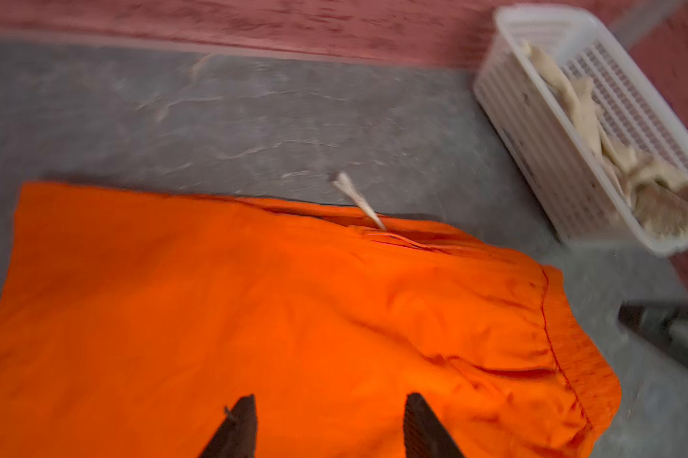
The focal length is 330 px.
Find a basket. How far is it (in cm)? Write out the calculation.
Position in the image: (584, 205)
Opposite edges: (495, 14), (674, 252)
Size in pixels = sqrt((674 - 495)^2 + (252 - 14)^2) = 298 px
True size ≈ 34.3 cm
Depth = focal length * true size / size in pixels = 330 * 34.3 / 298 = 38.0 cm
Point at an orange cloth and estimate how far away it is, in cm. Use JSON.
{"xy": [175, 304], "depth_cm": 27.4}
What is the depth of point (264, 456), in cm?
25.0
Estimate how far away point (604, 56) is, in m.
0.54
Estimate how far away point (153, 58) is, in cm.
36.2
